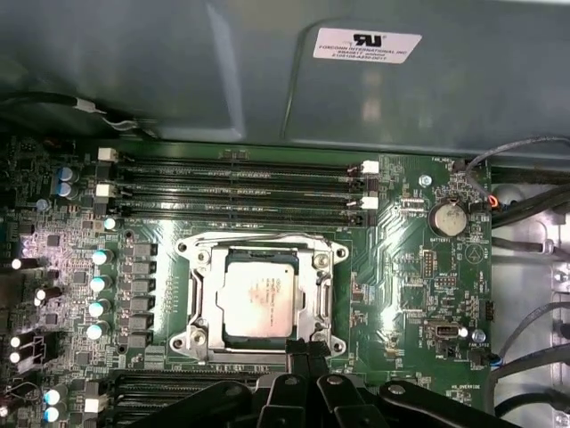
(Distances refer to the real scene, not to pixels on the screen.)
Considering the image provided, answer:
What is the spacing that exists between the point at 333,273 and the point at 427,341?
7.2 cm

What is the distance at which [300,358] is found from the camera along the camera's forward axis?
13.6cm

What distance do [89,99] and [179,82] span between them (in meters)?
0.052

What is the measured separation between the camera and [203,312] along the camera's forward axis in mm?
201

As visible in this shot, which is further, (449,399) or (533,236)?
(533,236)

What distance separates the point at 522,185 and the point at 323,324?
0.549ft

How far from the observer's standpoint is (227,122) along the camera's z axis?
0.627ft

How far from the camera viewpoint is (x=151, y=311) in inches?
8.04

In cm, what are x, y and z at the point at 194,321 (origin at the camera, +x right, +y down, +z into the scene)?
(-5.2, 5.9, 20.1)

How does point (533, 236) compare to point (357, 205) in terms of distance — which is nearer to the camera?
point (357, 205)

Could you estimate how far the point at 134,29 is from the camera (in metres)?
0.109

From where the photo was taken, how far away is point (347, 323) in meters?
0.211

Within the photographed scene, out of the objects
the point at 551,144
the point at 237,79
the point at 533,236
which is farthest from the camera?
the point at 533,236

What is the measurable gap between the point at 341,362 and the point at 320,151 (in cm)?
12.7

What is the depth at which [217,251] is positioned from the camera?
7.97 inches

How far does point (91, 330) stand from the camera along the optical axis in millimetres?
194

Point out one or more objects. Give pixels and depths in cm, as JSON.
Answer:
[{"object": "circuit board", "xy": [419, 295], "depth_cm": 21.5}, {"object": "cpu", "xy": [259, 297], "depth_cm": 20.1}, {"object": "closed cover", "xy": [207, 289], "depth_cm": 20.1}]

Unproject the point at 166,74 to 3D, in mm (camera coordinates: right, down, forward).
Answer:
(-47, -57, 138)
